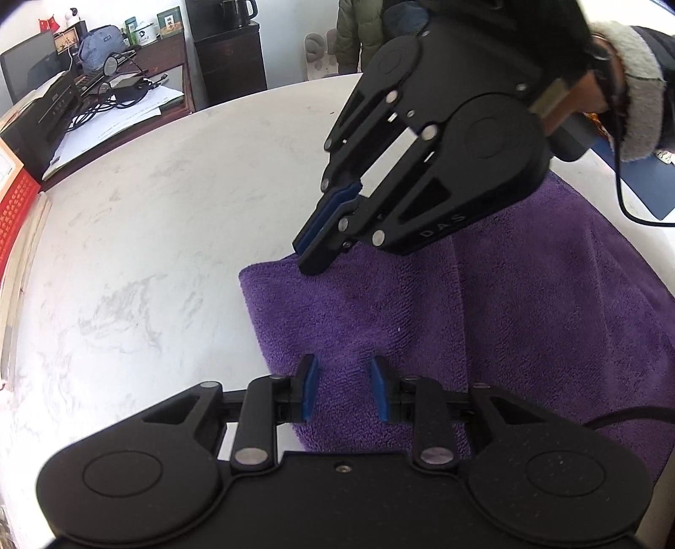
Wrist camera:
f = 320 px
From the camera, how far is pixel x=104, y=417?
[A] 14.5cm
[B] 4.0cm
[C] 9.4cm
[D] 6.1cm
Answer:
[A]
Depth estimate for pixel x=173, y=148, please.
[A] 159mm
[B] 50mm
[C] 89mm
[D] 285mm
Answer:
[D]
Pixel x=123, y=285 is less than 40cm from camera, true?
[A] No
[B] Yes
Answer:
[B]
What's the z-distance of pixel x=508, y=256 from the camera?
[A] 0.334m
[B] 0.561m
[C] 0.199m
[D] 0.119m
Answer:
[C]
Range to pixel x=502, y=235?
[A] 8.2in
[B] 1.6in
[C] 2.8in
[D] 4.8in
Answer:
[A]
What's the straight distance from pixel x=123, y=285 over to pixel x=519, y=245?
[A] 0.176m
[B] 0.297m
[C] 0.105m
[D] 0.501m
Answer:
[B]
